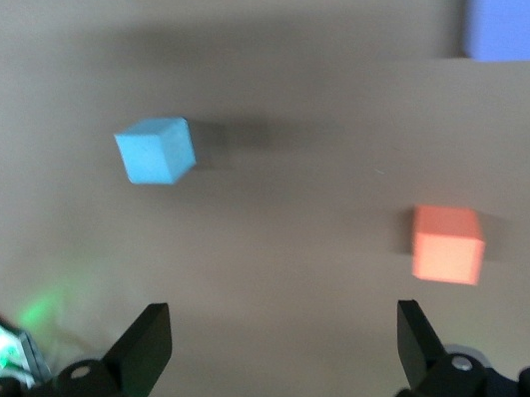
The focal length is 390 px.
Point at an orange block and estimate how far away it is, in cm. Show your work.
Location: (447, 242)
Edge pixels: (445, 282), (450, 208)
Apparent size = √((450 - 445)² + (282 - 208)²) = 74 px
Real size ≈ 8.3 cm
Depth = focal length · real size / apparent size = 390 · 8.3 / 74 = 43.7 cm
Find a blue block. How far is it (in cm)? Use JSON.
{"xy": [155, 152], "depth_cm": 43.4}
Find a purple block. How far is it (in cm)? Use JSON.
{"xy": [516, 19], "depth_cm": 29.6}
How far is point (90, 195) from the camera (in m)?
0.572
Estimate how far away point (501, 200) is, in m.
0.429
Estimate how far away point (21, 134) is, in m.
0.547
